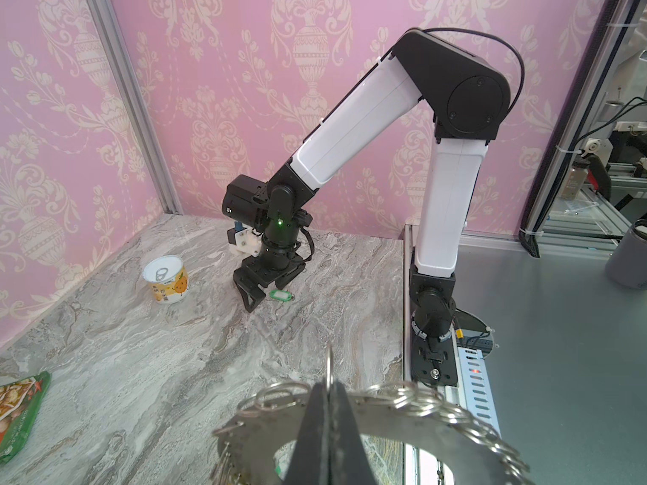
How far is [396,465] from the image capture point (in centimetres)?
38.0

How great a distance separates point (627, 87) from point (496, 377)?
536mm

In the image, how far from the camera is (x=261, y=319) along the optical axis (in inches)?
22.17

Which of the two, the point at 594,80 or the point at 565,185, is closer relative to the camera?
the point at 594,80

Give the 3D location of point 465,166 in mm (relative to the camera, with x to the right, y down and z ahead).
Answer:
(162, -81, 321)

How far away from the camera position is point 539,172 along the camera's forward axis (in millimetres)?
629

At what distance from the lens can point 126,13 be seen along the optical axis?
0.645m

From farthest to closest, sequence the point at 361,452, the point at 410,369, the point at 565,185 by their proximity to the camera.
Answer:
the point at 565,185 > the point at 410,369 > the point at 361,452

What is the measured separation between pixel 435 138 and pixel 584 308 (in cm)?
50.0

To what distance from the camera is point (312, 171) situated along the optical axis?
1.249 ft

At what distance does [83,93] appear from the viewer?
64.0 centimetres

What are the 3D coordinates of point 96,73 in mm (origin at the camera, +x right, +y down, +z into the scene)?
(-521, -363, 659)

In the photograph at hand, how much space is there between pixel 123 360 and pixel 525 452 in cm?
63.1

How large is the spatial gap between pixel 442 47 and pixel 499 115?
3.25 inches

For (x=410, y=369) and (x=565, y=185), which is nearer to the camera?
(x=410, y=369)

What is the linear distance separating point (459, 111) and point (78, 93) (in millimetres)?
780

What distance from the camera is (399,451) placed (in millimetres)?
391

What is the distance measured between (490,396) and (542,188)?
451 millimetres

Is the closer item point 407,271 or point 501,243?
point 407,271

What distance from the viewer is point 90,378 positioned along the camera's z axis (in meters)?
0.490

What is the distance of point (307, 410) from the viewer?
0.264 feet

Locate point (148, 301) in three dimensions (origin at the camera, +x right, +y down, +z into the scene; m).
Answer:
(-0.365, 0.114, 0.611)

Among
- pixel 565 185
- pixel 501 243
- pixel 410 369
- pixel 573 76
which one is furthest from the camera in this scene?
pixel 565 185
